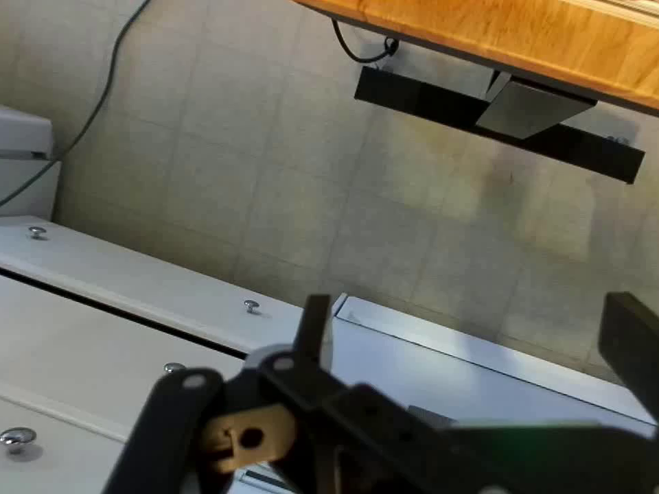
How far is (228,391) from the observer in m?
0.11

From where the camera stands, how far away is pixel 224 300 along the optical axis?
3.497ft

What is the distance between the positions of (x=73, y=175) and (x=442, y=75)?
945 mm

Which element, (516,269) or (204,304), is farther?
(516,269)

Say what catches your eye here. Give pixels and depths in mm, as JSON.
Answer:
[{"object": "floor", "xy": [288, 151], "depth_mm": 1230}]

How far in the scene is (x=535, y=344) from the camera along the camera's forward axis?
1180mm

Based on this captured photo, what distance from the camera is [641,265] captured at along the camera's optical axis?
3.650ft

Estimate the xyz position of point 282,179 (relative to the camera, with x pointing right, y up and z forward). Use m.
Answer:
(-0.112, 0.165, 1.243)

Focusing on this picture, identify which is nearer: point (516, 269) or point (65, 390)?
point (65, 390)

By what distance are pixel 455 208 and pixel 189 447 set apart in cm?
113.7

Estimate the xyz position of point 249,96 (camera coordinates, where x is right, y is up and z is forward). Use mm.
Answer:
(-188, 360, 1229)

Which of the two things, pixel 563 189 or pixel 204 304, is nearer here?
pixel 204 304

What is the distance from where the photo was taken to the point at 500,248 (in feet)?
3.83

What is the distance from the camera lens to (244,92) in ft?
4.04

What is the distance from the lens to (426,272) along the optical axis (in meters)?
1.21

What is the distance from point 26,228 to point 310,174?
0.62 m

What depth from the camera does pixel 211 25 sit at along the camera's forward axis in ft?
4.01
